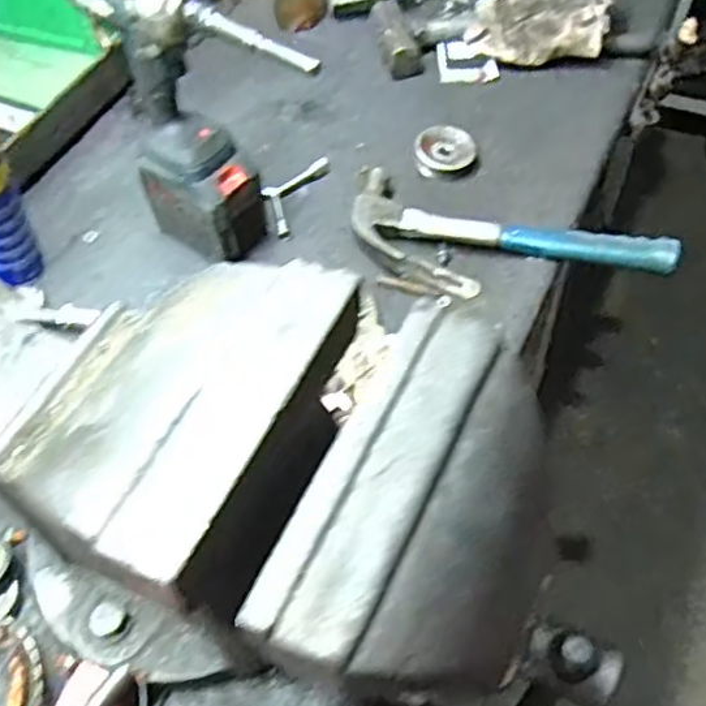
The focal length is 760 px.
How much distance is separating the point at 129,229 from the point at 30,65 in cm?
42.0

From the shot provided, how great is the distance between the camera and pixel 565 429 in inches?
59.86

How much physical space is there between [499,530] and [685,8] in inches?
61.51

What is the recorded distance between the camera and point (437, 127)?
0.862 meters

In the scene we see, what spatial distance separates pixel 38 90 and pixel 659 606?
1257 millimetres

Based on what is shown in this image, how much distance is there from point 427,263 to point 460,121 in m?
0.207

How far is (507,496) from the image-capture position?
391 mm

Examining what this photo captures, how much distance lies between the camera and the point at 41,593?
1.846 ft

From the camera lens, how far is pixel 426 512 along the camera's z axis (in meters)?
0.359

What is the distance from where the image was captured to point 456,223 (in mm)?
790

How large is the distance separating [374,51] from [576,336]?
101.1cm

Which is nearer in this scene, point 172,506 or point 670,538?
point 172,506

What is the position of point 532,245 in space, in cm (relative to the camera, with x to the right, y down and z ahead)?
(18.0, -10.8, 78.0)

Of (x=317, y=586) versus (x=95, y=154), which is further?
(x=95, y=154)

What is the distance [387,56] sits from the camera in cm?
92.4

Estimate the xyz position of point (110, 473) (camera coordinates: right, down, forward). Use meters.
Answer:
(-0.122, 0.061, 0.377)

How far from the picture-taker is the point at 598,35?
889mm

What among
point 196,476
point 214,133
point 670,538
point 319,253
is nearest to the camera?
point 196,476

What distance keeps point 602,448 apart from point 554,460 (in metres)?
0.097

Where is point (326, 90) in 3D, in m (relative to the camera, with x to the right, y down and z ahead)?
(-0.032, -0.312, 0.924)

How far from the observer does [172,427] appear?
388mm

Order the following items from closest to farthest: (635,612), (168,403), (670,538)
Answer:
(168,403), (635,612), (670,538)

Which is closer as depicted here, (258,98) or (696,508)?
(258,98)
